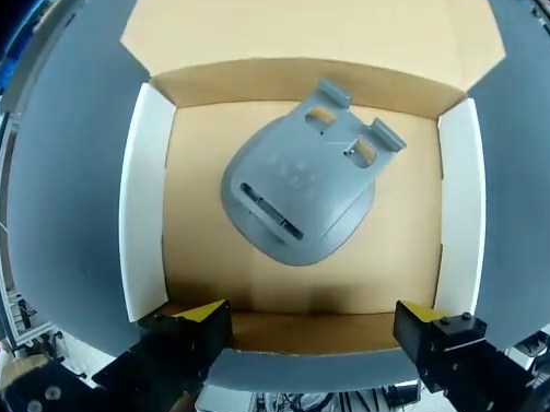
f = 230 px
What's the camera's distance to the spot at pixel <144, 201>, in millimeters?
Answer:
Approx. 128 mm.
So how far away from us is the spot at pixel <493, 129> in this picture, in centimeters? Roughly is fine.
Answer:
Approx. 12 cm.
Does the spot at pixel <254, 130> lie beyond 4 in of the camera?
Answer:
Yes.
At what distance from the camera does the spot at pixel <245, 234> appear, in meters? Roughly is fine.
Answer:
Approx. 0.14 m.
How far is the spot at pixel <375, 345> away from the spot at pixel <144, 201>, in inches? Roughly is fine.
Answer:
Approx. 6 in.
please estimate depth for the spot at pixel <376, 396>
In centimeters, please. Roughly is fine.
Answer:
Approx. 64 cm.
